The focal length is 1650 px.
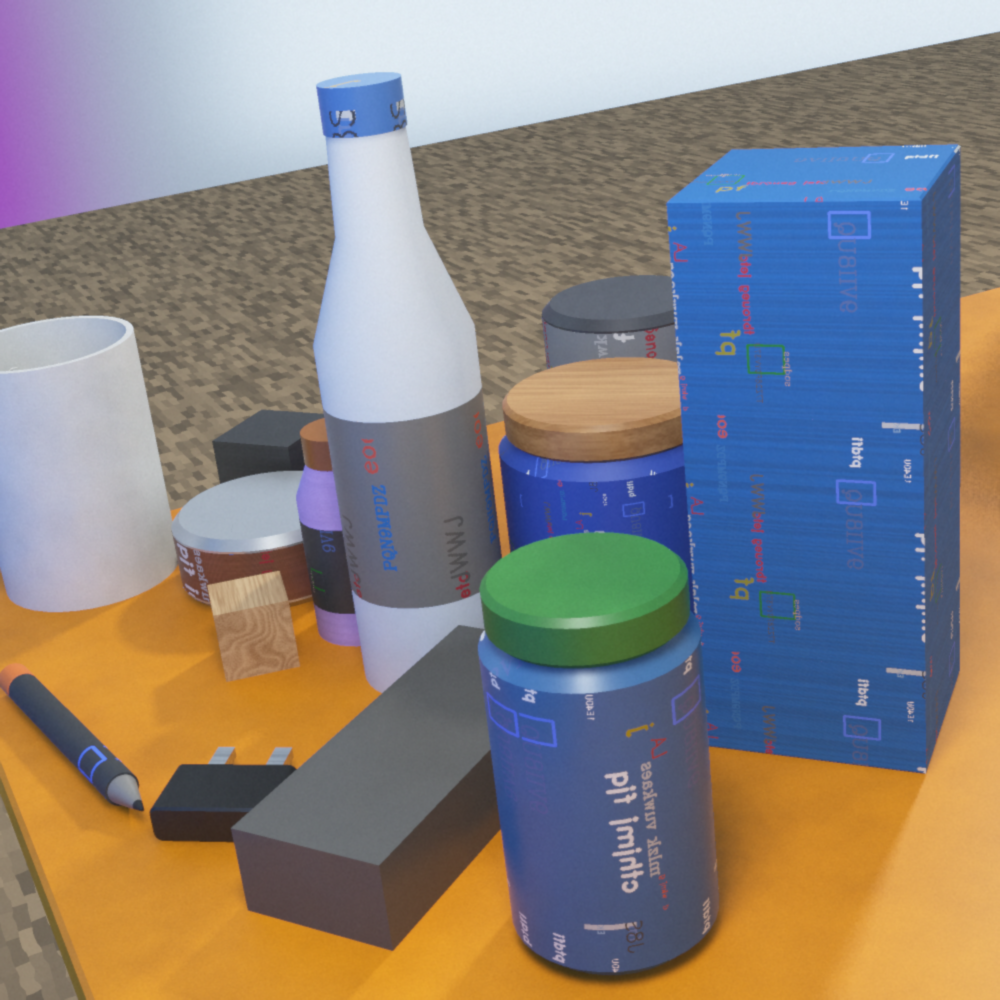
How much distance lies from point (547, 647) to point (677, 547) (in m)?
0.193

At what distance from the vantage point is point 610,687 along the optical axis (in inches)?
17.10

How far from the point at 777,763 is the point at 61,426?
34.2cm

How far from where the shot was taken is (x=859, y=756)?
1.840 feet

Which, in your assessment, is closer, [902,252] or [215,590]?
[902,252]

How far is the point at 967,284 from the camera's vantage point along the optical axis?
3.402 metres

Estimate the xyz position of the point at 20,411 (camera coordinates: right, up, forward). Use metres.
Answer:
(-0.206, 0.038, 0.708)

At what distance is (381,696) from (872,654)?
0.169 metres

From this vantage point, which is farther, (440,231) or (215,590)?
(440,231)

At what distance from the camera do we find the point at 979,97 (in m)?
5.191

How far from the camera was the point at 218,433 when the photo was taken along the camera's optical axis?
120.26 inches

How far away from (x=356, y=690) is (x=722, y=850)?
18.1 centimetres

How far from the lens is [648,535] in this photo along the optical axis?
2.008 ft

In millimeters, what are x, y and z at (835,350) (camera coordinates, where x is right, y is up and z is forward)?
(103, 46, 506)

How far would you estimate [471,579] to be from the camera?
0.623 meters

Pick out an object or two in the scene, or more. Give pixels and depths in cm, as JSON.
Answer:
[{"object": "jar", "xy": [600, 750], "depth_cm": 44.1}, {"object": "marker", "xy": [72, 737], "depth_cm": 61.5}]

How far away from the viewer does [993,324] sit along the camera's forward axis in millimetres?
975

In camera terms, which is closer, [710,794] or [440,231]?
[710,794]
